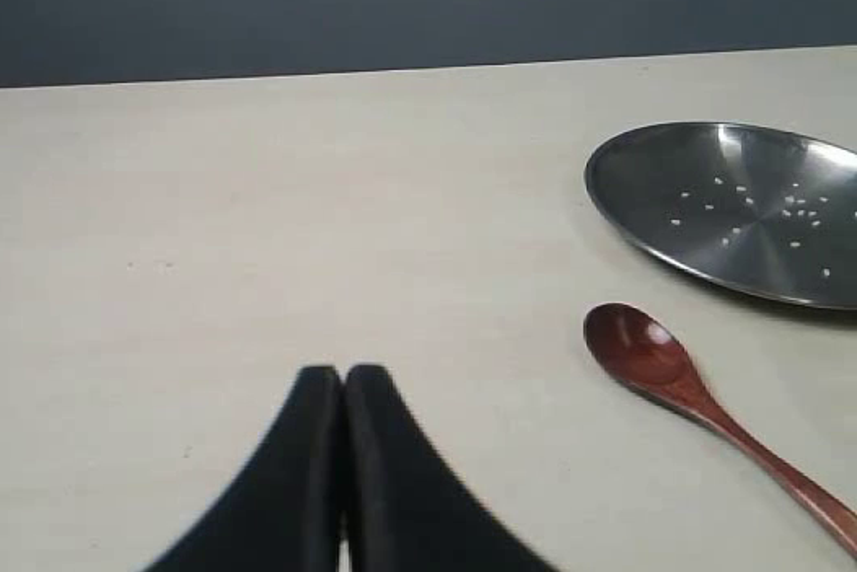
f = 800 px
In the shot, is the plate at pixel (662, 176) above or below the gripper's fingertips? Above
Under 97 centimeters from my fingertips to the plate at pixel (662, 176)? Yep
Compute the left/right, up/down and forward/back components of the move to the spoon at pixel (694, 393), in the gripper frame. 15.6 centimeters right, 12.5 centimeters down and 20.1 centimeters forward
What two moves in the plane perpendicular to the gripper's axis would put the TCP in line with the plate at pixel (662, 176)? 20.8 centimeters right and 8.7 centimeters down
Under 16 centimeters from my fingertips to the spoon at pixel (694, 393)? Nope
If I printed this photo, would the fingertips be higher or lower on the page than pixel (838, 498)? Higher
